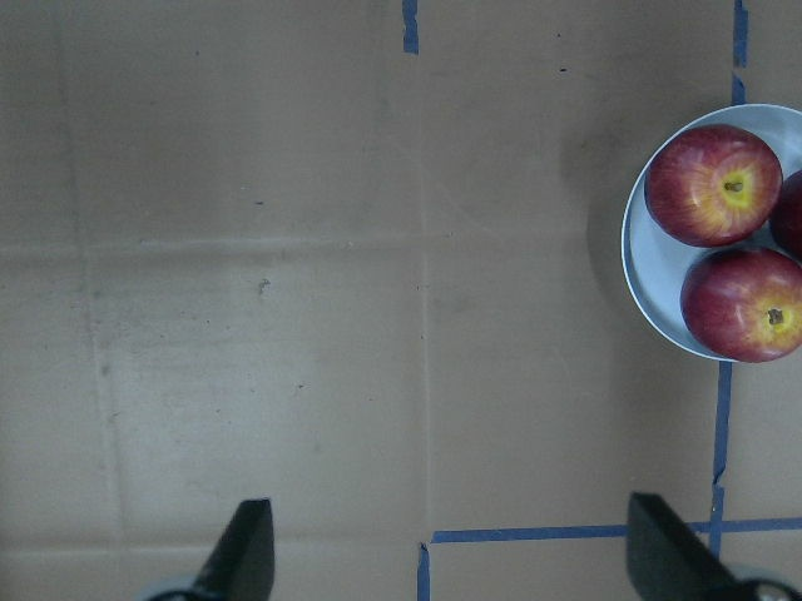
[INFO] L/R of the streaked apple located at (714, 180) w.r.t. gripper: right
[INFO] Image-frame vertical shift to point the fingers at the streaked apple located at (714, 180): up
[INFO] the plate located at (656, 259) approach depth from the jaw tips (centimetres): 26.8
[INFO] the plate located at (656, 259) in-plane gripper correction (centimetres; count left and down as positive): (-16.7, -6.1)
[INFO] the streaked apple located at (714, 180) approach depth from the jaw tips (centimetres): 20.6
